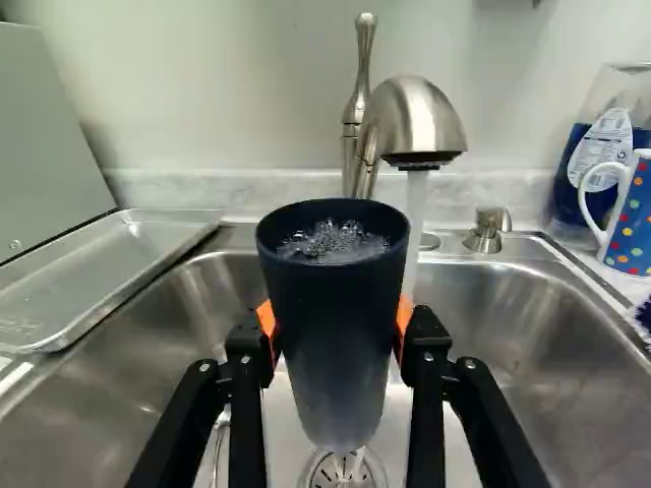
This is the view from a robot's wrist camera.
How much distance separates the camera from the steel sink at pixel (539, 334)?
303 mm
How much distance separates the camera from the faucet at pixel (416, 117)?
137 mm
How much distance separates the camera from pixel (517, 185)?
399 mm
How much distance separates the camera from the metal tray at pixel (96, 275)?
337 mm
